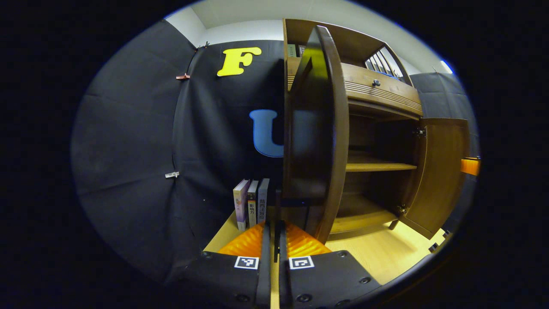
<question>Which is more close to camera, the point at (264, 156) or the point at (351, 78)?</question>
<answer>the point at (351, 78)</answer>
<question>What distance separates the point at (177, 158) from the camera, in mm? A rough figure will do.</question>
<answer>719 mm</answer>
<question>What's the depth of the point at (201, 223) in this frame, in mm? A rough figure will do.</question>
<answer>856 mm</answer>
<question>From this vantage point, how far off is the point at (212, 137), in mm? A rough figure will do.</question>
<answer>776 mm</answer>
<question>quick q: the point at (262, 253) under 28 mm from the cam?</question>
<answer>nope</answer>
